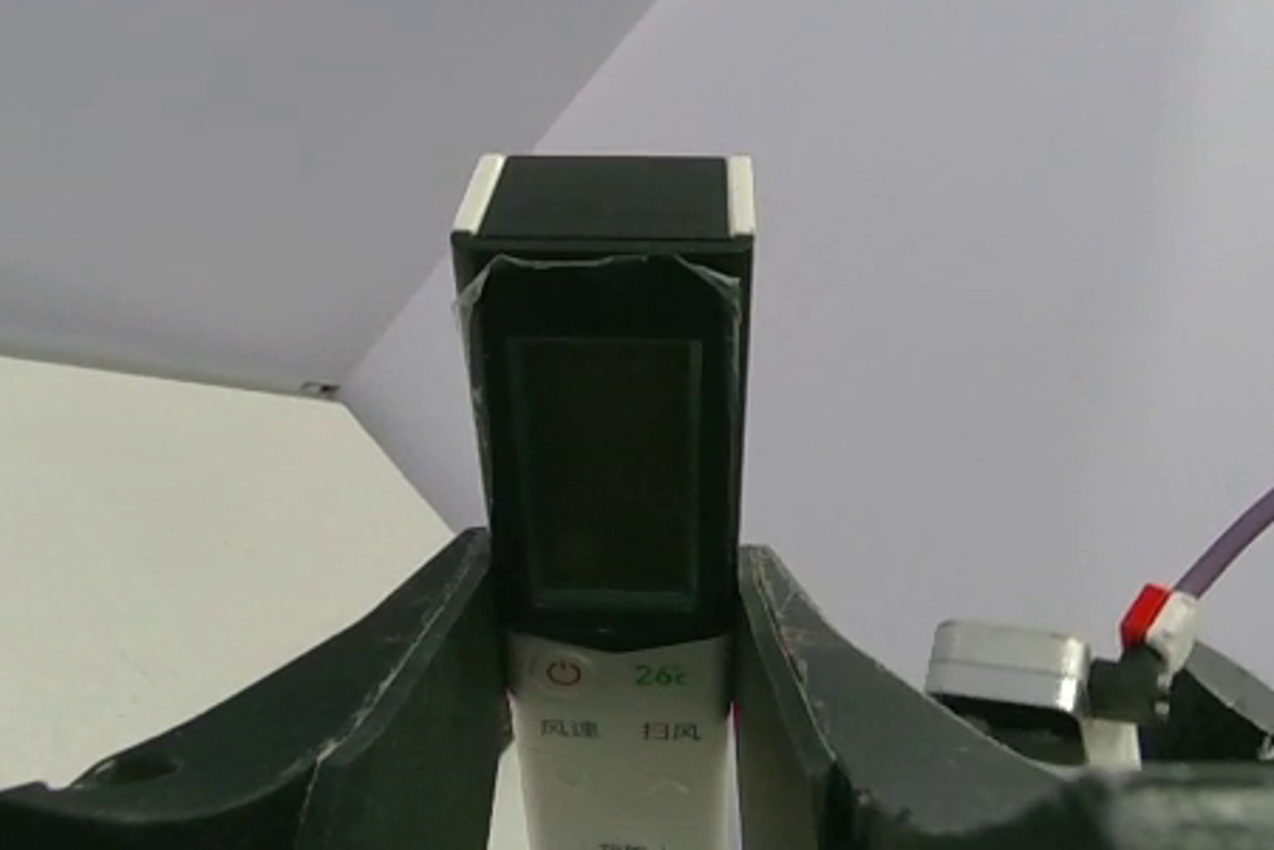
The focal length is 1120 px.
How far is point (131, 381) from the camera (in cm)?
78.1
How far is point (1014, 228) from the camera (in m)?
0.85
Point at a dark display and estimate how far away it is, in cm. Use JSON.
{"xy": [607, 406], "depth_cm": 11.2}
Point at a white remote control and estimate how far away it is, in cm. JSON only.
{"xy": [618, 729], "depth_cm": 14.1}
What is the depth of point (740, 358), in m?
0.11
